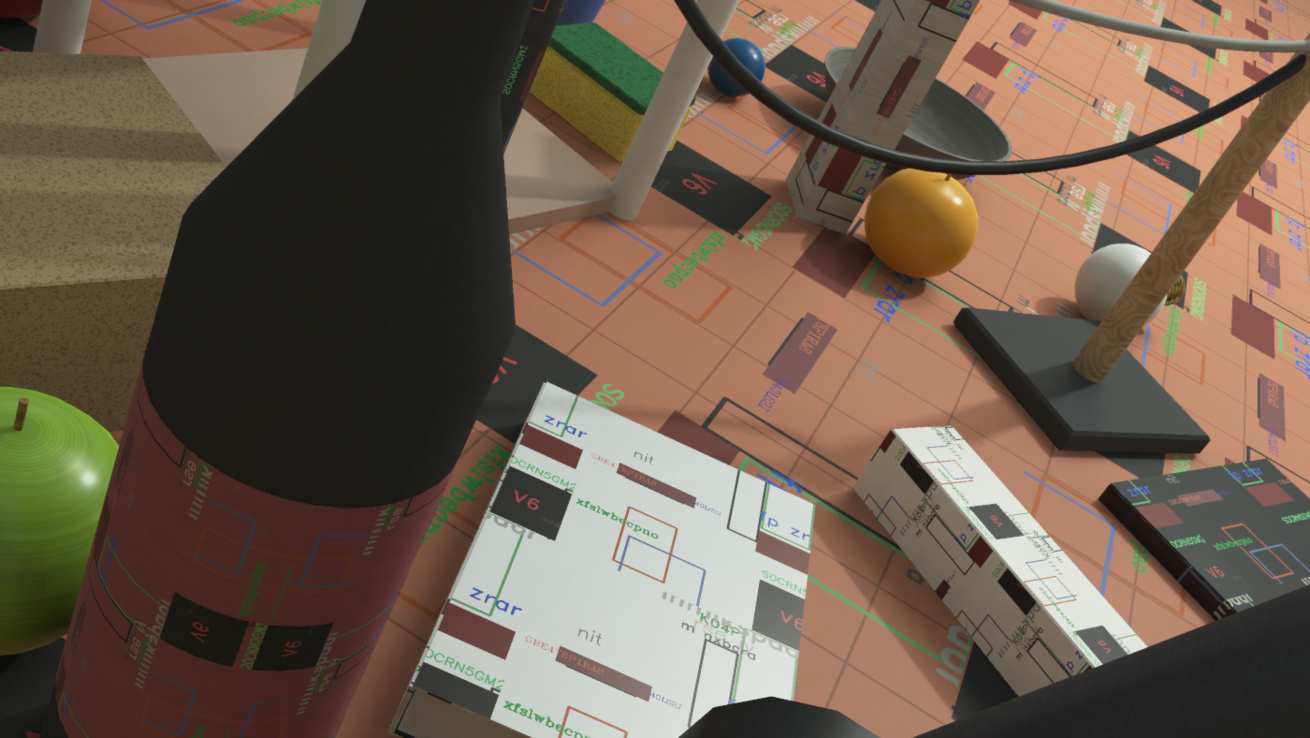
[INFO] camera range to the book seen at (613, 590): 521 mm.
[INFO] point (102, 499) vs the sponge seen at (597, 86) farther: The sponge seen at (597, 86).
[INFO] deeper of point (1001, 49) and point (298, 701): Point (1001, 49).
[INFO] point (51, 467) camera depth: 396 mm.
